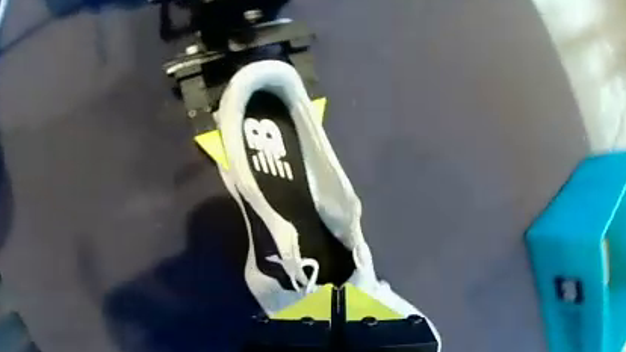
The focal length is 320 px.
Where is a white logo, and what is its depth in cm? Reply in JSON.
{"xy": [263, 138], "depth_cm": 26.7}
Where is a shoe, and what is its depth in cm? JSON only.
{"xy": [286, 182], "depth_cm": 27.3}
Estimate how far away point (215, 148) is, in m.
0.241
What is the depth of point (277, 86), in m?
0.222
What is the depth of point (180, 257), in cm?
26.9
